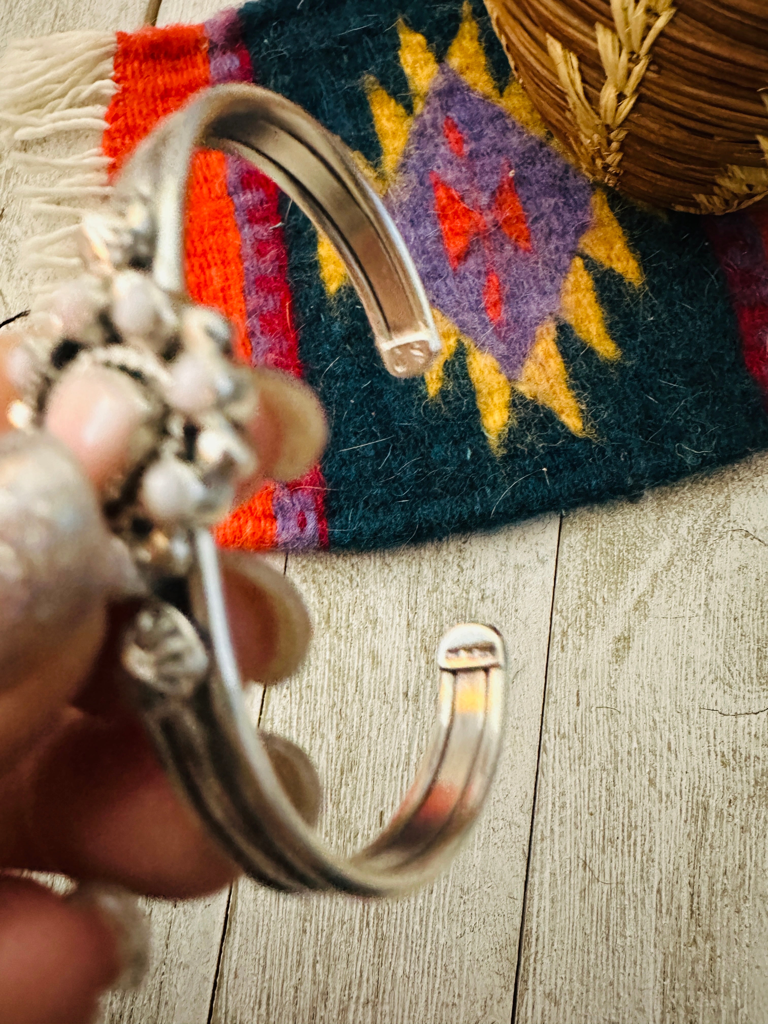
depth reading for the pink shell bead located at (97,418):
10.3 cm.
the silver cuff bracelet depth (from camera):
10.3 cm.
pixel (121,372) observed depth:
10.6 cm.
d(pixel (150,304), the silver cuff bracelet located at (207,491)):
1.5 cm.
